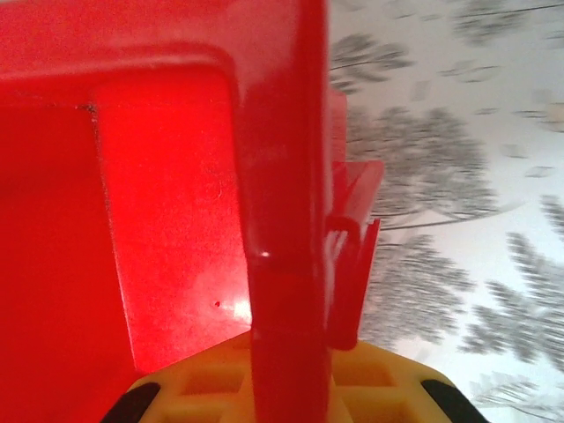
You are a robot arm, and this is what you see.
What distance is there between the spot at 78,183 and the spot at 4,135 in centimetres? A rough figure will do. 3 cm.
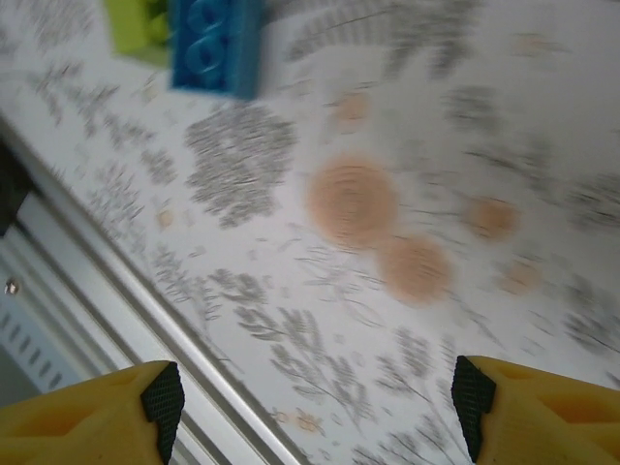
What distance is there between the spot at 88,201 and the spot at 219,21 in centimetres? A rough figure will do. 13 cm.
